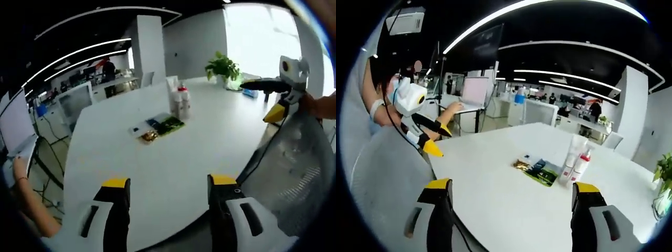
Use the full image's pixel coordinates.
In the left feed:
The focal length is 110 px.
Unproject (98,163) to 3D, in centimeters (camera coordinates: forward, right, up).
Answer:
(29.4, -23.5, -12.3)

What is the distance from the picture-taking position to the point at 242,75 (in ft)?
3.184

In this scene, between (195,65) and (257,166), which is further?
(195,65)

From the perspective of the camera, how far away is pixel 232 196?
0.061 metres

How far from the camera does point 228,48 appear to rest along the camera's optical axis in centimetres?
180.4

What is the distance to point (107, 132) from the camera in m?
0.444

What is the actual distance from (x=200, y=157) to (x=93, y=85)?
4.083 m

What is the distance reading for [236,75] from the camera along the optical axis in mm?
908

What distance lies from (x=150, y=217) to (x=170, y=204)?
5.2 centimetres

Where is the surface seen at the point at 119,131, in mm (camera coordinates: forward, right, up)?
(443, -214, -24)

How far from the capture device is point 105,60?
4102mm

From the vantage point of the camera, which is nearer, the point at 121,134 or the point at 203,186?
the point at 203,186

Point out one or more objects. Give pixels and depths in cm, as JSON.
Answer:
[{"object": "potted plant", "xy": [223, 67], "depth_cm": 88.8}, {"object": "white table", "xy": [121, 152], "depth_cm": 33.6}]

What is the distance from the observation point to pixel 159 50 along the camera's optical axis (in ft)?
8.137

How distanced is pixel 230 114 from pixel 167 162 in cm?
39.4

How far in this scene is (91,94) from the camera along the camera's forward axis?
943 mm

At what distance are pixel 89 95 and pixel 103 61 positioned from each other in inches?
192.25

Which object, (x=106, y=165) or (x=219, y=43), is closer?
(x=106, y=165)
